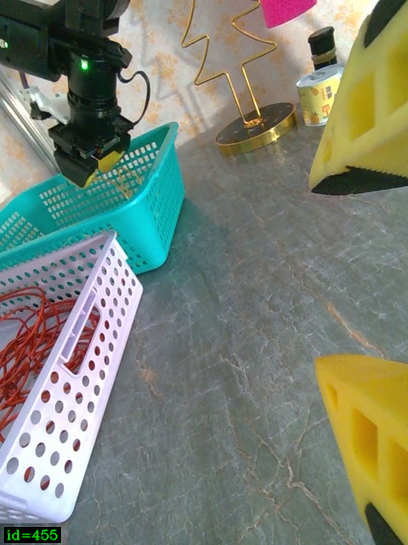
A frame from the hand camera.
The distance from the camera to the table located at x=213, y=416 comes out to 0.243 metres.
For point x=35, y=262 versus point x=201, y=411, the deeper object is point x=35, y=262.
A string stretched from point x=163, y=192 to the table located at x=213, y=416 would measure 0.287 metres.
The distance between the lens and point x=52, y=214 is 0.628 metres.
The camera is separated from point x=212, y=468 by 0.216 metres.
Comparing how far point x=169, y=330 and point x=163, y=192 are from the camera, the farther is point x=163, y=192.
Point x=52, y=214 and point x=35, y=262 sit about 0.271 metres from each other.
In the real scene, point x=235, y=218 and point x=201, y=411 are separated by 0.257 metres, point to point.
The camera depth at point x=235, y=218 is 0.433 metres.
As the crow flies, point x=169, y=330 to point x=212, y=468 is 0.142 metres.
